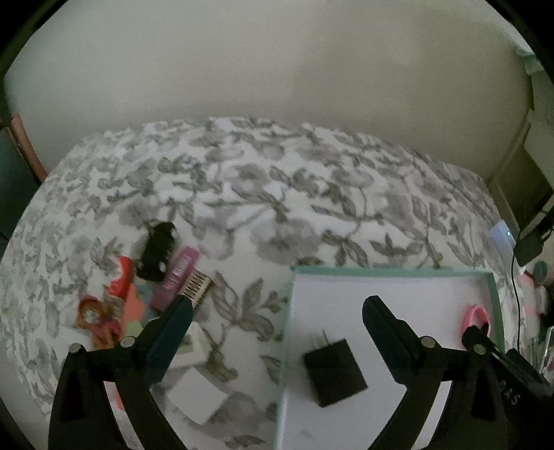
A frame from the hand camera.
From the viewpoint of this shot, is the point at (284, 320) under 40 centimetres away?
yes

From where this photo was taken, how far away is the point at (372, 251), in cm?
about 23.0 centimetres

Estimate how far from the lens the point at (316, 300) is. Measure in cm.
about 19.7 centimetres

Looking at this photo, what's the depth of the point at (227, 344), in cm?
about 17.6 centimetres

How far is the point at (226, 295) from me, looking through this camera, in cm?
about 20.3 centimetres

